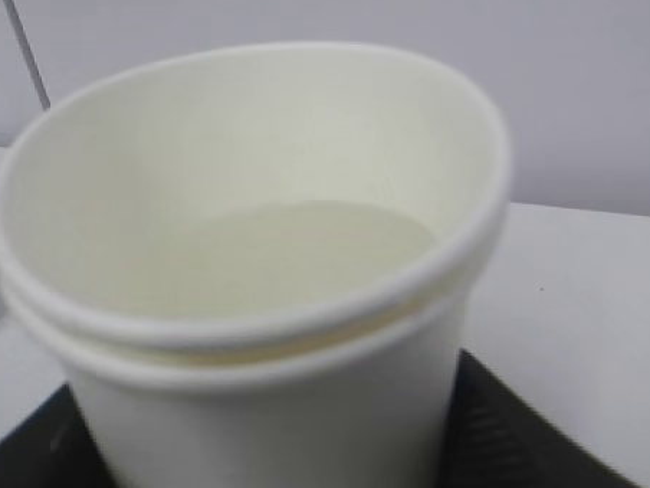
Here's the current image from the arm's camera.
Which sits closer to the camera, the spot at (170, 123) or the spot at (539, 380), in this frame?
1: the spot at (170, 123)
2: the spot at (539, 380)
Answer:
1
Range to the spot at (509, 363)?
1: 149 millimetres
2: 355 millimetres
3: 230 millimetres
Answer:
3
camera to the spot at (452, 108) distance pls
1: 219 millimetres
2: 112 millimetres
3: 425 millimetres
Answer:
2
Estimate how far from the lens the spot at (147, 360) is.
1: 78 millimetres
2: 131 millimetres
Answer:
1
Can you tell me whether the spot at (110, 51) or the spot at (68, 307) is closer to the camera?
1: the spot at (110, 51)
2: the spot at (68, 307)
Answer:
2
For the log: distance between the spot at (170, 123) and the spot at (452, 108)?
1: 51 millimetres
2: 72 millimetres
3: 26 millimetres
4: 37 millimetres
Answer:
1
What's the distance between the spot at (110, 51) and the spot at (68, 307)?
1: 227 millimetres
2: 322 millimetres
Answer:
2
